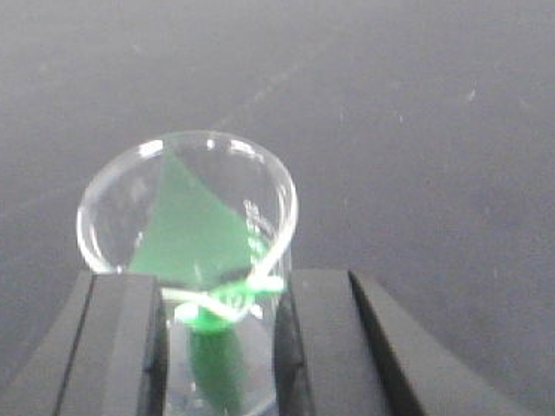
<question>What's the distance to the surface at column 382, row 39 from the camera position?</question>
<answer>about 31.1 cm</answer>
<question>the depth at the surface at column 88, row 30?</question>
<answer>about 33.1 cm</answer>
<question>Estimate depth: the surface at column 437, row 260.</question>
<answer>about 22.9 cm</answer>
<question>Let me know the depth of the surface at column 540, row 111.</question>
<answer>about 27.4 cm</answer>
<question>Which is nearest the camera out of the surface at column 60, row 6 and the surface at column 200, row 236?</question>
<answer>the surface at column 200, row 236</answer>
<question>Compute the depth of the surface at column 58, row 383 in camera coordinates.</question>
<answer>about 8.6 cm</answer>
